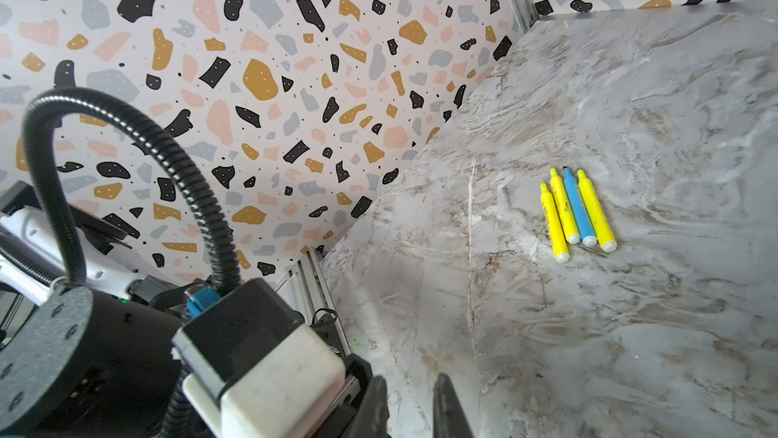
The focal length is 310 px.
* **the blue pen near (589, 239) fingertip range (millimeters):** 335
* **the yellow pen near (595, 210) left or right of hand:** right
* **forward reach from the jaw tips to the yellow pen near (595, 210) (millimeters):** 270
